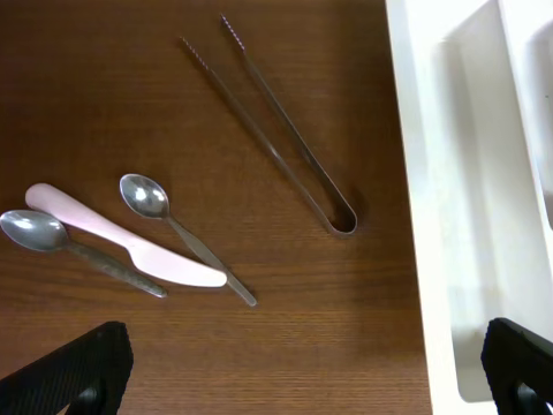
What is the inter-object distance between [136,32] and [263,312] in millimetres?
272

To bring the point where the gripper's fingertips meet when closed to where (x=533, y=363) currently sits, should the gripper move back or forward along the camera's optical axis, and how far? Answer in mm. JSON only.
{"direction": "back", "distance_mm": 24}

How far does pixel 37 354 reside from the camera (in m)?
0.288

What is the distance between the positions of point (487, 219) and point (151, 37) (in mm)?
332

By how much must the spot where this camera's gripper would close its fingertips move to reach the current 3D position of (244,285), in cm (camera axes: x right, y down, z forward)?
(-3.1, 2.6, 19.6)

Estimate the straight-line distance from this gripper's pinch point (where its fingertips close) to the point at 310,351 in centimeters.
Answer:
19.7

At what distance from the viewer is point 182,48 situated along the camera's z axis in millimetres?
342

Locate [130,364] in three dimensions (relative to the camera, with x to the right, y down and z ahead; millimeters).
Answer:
(-38, 42, 102)

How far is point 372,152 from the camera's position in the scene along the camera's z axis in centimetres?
30.9

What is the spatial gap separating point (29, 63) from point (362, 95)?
0.294 m

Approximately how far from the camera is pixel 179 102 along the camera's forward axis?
1.082 feet

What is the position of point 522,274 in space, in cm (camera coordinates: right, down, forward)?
(17.9, 4.9, 25.6)

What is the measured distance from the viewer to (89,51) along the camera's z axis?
0.347 meters

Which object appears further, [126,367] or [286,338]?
[286,338]

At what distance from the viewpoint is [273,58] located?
0.335 m

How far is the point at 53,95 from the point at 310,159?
0.229 meters

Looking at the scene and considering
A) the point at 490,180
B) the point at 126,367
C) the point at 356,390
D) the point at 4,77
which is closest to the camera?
the point at 126,367

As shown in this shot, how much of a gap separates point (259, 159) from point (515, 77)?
20.7 cm

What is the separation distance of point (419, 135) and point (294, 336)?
17.4cm

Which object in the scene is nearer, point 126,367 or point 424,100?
point 126,367

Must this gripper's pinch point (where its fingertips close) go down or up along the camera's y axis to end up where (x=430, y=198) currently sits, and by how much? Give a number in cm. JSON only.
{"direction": "up", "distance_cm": 4.0}

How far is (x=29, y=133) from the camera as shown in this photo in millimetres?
331

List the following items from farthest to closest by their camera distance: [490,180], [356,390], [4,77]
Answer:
1. [4,77]
2. [490,180]
3. [356,390]

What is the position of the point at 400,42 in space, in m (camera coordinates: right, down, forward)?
(0.095, -0.127, 0.279)

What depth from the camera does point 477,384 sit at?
23.3cm

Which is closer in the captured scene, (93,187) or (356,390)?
(356,390)

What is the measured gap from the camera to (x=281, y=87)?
1.075ft
